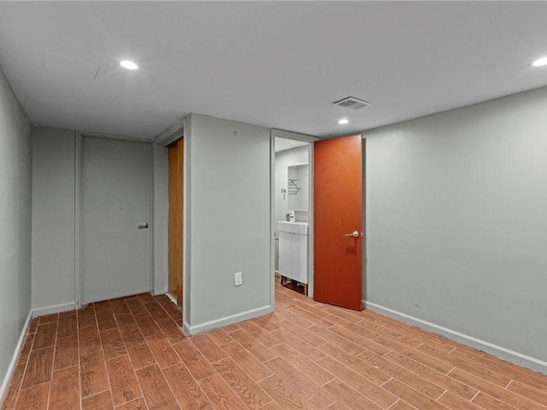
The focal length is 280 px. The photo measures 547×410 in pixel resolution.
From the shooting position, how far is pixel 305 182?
4.48m

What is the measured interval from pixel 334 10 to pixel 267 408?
2.30m

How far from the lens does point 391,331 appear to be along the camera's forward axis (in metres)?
2.87

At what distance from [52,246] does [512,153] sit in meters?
4.87

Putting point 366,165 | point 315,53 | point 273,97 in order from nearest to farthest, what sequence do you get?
point 315,53
point 273,97
point 366,165

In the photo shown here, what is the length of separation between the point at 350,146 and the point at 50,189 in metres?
3.64

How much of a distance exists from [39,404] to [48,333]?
48.9 inches

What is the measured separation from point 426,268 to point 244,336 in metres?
1.99

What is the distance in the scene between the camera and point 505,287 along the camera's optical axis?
2.36 meters

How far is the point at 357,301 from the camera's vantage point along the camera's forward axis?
11.2 ft

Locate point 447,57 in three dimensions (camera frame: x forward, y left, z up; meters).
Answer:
(1.71, -1.07, 0.91)

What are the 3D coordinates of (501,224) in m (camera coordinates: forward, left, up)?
(2.38, -1.97, -0.17)

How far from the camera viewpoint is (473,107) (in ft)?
8.29

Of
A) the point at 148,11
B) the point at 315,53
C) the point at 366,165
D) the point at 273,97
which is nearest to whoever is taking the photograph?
the point at 148,11

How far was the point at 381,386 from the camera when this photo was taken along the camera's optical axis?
2023mm

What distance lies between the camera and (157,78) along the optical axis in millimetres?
2028

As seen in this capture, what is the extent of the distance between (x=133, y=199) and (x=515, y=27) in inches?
167

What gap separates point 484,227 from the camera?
8.14 feet

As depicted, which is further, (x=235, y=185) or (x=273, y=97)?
(x=235, y=185)

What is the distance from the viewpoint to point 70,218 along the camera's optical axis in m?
3.54

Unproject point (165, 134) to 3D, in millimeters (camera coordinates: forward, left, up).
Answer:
(3558, 1338, 875)

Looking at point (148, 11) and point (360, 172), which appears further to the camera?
point (360, 172)

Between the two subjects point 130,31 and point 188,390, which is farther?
point 188,390
